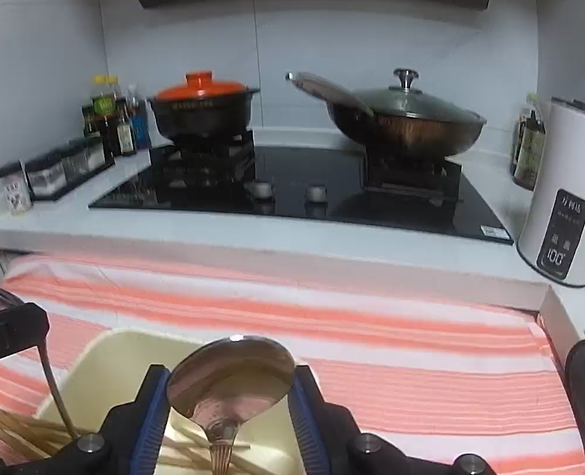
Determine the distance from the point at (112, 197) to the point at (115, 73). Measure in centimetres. 56.9 centimetres
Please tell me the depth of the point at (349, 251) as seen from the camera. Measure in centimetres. 46.9 centimetres
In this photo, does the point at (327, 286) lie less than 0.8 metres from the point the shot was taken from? yes
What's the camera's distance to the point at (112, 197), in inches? 25.0 inches
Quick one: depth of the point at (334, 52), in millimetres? 851 millimetres
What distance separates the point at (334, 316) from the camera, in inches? 16.7 inches
